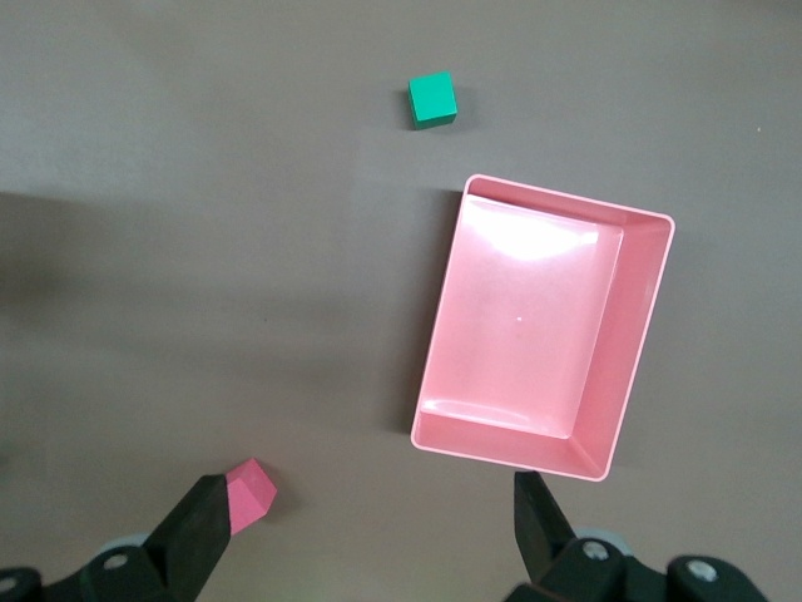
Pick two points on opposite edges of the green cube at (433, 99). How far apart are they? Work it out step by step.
Physical size ≈ 5.1 cm
Edge pixels: (411, 104), (454, 96)
Size in pixels = √((454 - 411)² + (104 - 96)²) = 44 px
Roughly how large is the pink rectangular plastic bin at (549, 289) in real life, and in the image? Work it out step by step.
Physical size ≈ 32.4 cm
Edge pixels: (513, 465), (572, 196)
Size in pixels = √((572 - 513)² + (465 - 196)²) = 275 px
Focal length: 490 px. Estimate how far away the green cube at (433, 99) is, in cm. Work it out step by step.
Distance from the camera = focal length × physical size / size in pixels = 490 × 5.1 / 44 = 56.8 cm
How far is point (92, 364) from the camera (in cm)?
65.3
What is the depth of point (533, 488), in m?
0.134
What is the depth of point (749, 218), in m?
0.634
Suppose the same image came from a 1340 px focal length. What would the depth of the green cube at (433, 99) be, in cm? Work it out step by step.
Distance from the camera = focal length × physical size / size in pixels = 1340 × 5.1 / 44 = 155.3 cm
